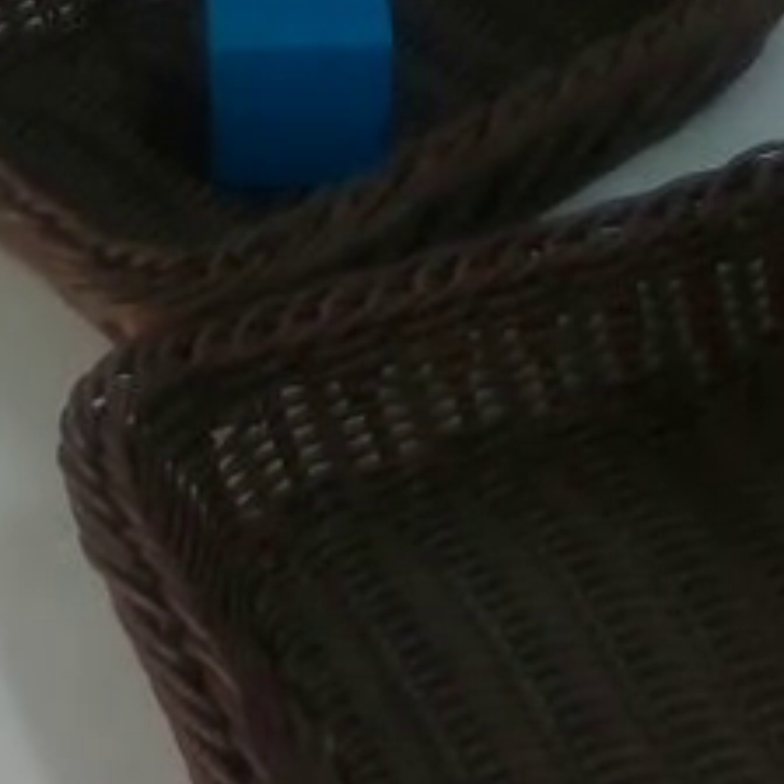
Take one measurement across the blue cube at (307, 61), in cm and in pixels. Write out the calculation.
Physical size ≈ 4.8 cm
Opposite edges: (208, 61), (390, 61)
Size in pixels = 390 - 208 = 182 px
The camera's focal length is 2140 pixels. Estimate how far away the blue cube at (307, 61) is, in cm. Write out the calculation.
Distance from the camera = focal length * physical size / size in pixels = 2140 * 4.8 / 182 = 56.4 cm
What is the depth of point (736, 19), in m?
0.587
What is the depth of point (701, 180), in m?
0.541
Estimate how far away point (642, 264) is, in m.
0.535
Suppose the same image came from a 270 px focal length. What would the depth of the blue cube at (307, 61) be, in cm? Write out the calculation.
Distance from the camera = focal length * physical size / size in pixels = 270 * 4.8 / 182 = 7.1 cm
